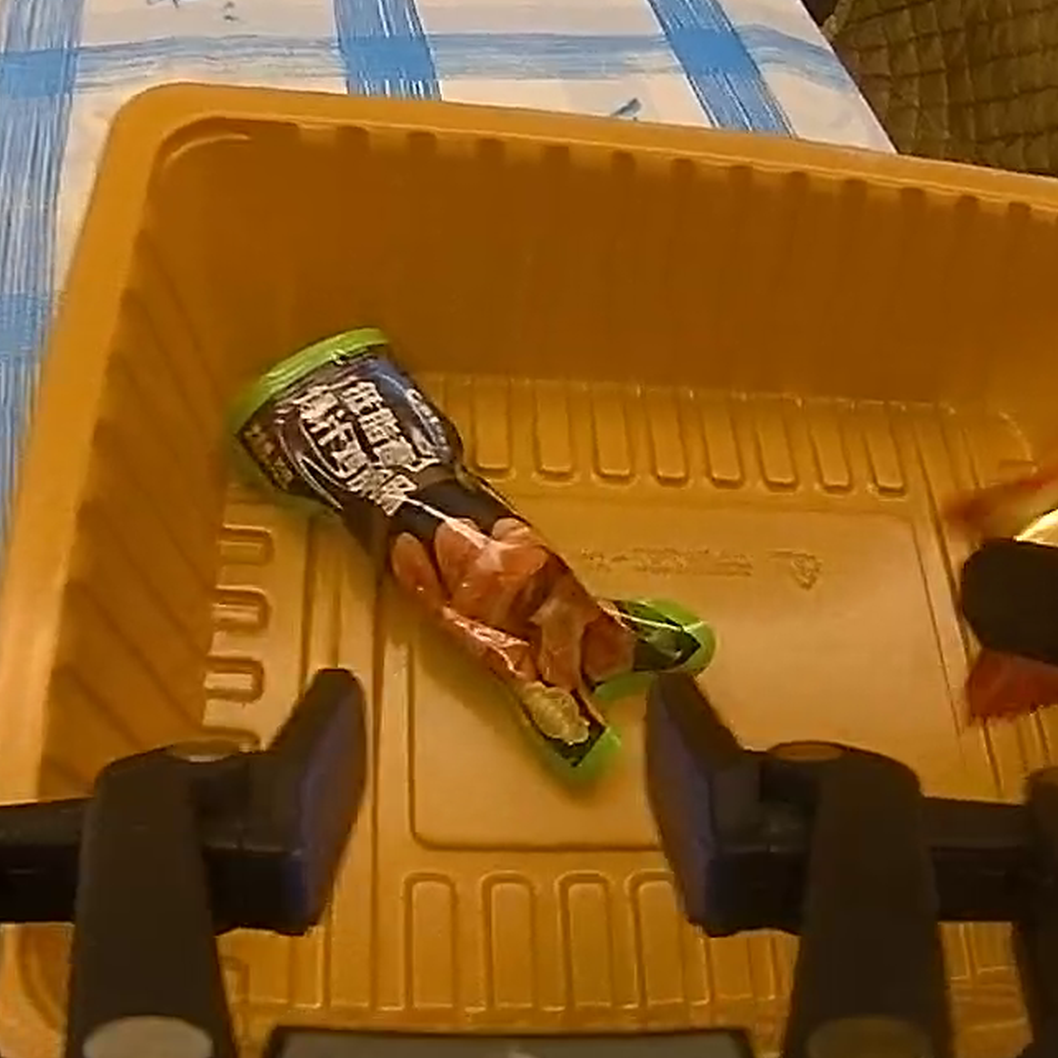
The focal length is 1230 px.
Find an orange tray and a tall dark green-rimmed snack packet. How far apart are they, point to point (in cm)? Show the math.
Orange tray: at (729, 363), depth ≈ 31.9 cm
Tall dark green-rimmed snack packet: at (337, 422), depth ≈ 27.4 cm
Difference across the image ≈ 9.7 cm
Depth difference = 31.9 − 27.4 = 4.5 cm
Distance = √(difference across the image² + depth difference²) = √(9.7² + 4.5²) = 10.7 cm
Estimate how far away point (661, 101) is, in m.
0.404
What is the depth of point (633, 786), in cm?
25.2
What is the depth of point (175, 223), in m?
0.262
